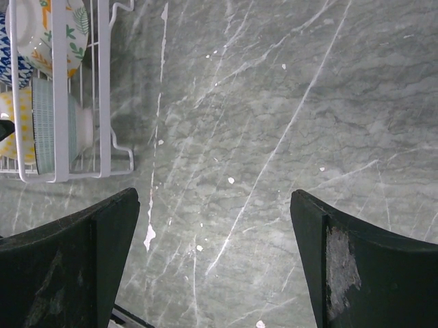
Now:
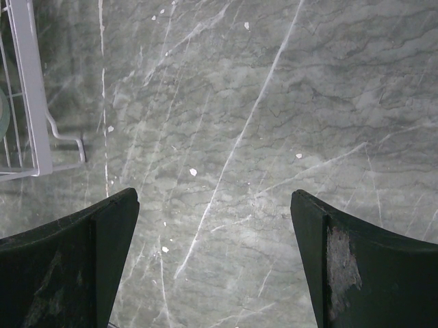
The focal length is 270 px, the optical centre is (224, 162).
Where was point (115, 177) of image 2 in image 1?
[160, 183]
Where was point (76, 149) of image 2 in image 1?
[127, 158]
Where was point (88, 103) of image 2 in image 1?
[143, 120]
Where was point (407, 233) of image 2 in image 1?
[411, 235]
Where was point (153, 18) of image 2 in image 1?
[207, 56]
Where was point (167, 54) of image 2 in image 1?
[216, 84]
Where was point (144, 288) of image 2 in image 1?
[175, 284]
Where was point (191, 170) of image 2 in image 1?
[229, 179]
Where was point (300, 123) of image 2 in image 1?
[324, 143]
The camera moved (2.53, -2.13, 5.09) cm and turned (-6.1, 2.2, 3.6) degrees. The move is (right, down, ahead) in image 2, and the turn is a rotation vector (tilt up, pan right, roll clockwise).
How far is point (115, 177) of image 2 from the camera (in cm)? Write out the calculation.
Match in image 1: (160, 183)
Lens distortion: small
With the camera's turn undone = (160, 183) rotated by (6.1, -2.2, -3.6) degrees = (150, 159)
Disparity in x = 150 - 115 = 35 px
Pixels from centre = 150 - 224 = -74 px
Depth = (focal length * move right - pixels from centre * move ahead) / disparity = (270 * 2.53 - (-74) * 5.09) / 35 = (683.1 - (-376.66)) / 35 = 1059.76 / 35 = 30.3 cm
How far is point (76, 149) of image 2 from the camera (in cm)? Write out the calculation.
Match in image 1: (127, 158)
Lens distortion: small
With the camera's turn undone = (127, 158) rotated by (6.1, -2.2, -3.6) degrees = (114, 135)
Disparity in x = 114 - 76 = 38 px
Pixels from centre = 114 - 224 = -110 px
Depth = (focal length * move right - pixels from centre * move ahead) / disparity = (270 * 2.53 - (-110) * 5.09) / 38 = (683.1 - (-559.9)) / 38 = 1243 / 38 = 32.7 cm
